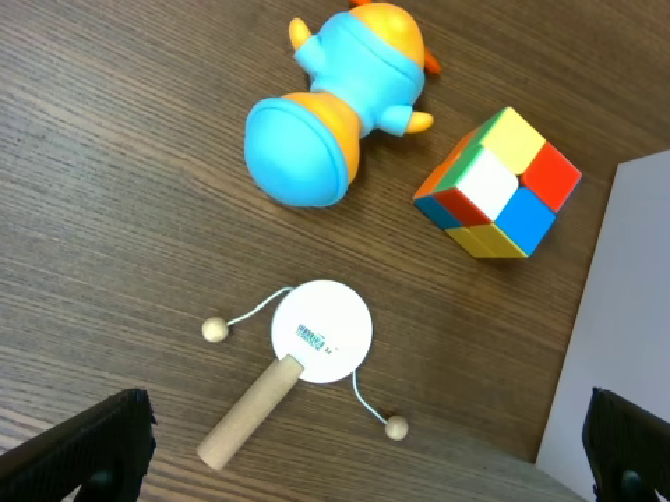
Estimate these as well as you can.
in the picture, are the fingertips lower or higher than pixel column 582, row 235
lower
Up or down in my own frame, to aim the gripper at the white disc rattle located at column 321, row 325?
down
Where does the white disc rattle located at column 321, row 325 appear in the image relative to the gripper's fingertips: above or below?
above
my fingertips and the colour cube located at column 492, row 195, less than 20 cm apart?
yep
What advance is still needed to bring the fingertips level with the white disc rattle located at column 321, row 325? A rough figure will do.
4 in
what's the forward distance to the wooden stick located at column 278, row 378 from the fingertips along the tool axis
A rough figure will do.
4 in
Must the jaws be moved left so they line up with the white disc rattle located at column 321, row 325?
yep
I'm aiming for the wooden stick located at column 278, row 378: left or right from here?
left
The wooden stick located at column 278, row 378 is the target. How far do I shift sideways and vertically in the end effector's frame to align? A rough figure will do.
left: 2 in, down: 3 in
